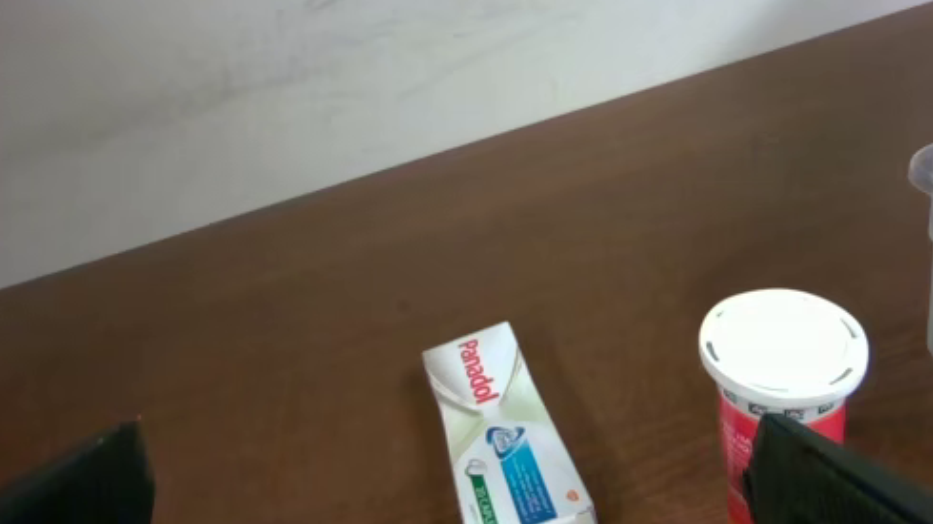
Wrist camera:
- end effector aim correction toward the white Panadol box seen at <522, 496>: 3 cm right, 13 cm down
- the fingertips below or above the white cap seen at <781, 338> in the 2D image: below
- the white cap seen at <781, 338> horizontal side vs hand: right
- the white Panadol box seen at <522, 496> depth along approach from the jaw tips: 11 cm
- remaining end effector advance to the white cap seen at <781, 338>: 5 cm
